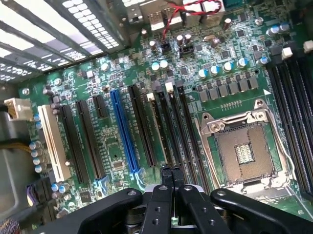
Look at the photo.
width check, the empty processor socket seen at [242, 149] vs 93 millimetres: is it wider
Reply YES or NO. NO
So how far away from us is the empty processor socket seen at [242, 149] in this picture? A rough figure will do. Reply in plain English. 200 millimetres from the camera.
